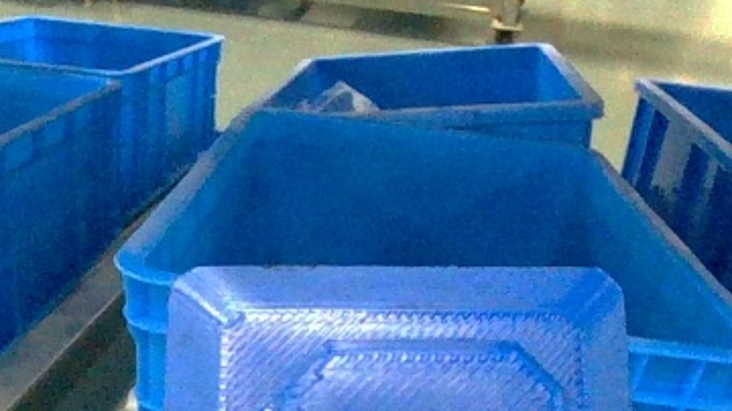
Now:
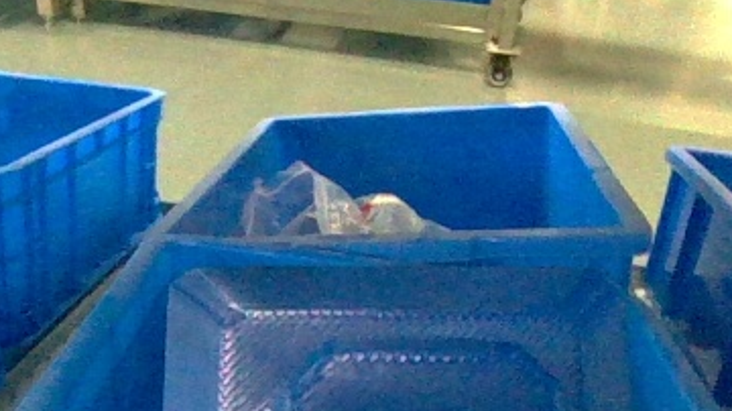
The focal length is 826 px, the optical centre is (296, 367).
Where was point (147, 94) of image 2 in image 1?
[209, 37]
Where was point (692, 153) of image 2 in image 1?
[657, 83]
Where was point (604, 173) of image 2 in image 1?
[577, 79]
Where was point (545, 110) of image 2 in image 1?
[537, 49]
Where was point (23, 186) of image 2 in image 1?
[134, 89]
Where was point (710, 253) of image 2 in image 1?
[664, 152]
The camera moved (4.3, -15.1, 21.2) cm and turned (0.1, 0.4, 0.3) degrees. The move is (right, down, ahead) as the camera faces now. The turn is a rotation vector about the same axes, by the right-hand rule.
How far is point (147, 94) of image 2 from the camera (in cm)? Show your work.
In image 1: (209, 37)
Lens distortion: small
Corrected for the turn = (209, 37) rotated by (-0.1, -0.4, -0.3) degrees = (202, 39)
Disparity in x = 202 - 147 = 55 px
Pixels from centre = 202 - 296 = -94 px
Depth = (focal length · move right - pixels from centre · move ahead) / disparity = (826 · 4.3 - (-94) · 21.2) / 55 = (3551.8 - (-1992.8)) / 55 = 5544.6 / 55 = 100.8 cm
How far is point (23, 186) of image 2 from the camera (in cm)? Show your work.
In image 1: (134, 89)
Lens distortion: small
Corrected for the turn = (134, 89) rotated by (-0.1, -0.4, -0.3) degrees = (127, 91)
Disparity in x = 127 - 23 = 104 px
Pixels from centre = 127 - 296 = -169 px
Depth = (focal length · move right - pixels from centre · move ahead) / disparity = (826 · 4.3 - (-169) · 21.2) / 104 = (3551.8 - (-3582.8)) / 104 = 7134.6 / 104 = 68.6 cm
